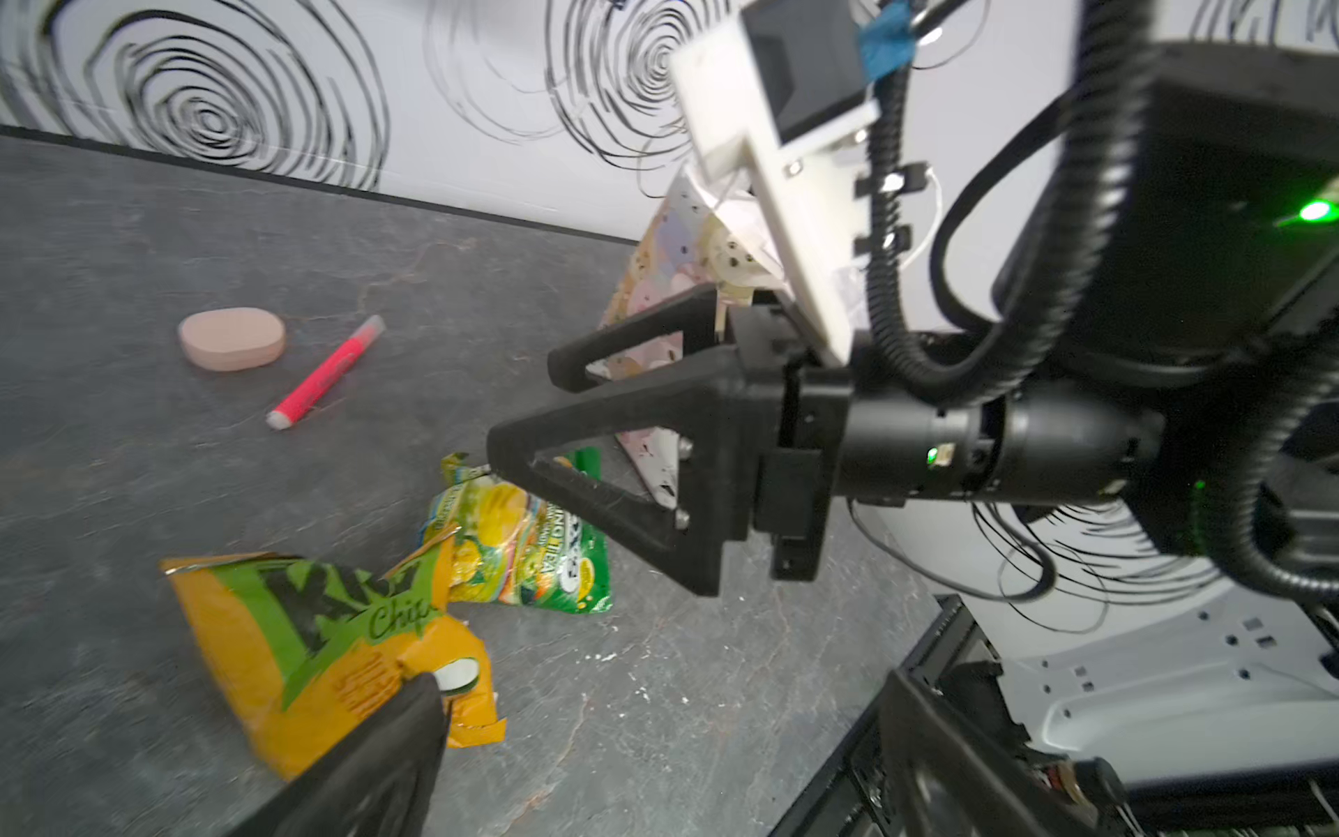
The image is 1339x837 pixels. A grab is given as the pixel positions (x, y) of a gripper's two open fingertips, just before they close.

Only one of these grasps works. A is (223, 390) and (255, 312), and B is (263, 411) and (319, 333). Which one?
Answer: A

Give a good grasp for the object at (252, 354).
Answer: [[160, 333], [298, 333]]

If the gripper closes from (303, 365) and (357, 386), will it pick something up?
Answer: Yes

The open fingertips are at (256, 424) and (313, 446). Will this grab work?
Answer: No

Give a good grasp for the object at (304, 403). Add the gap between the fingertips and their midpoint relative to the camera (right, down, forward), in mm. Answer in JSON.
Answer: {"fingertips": [[313, 360], [355, 381]], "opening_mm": 34, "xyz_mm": [-281, -42, 398]}

